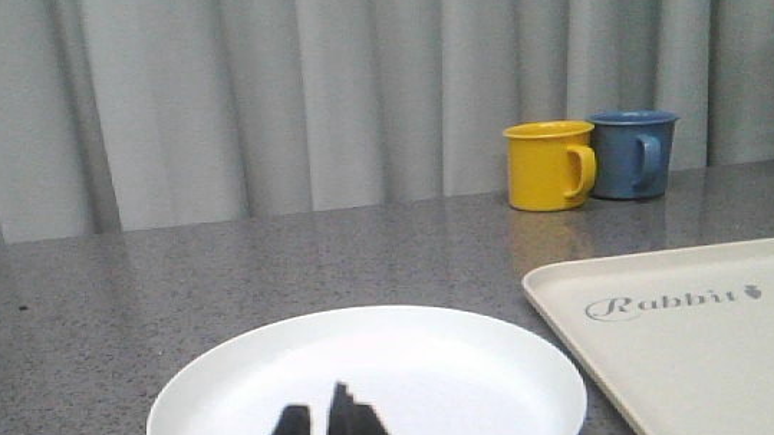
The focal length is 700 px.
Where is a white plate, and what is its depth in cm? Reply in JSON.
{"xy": [445, 398], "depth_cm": 33.3}
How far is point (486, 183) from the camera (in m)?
0.73
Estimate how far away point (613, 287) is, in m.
0.43
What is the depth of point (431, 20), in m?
0.68
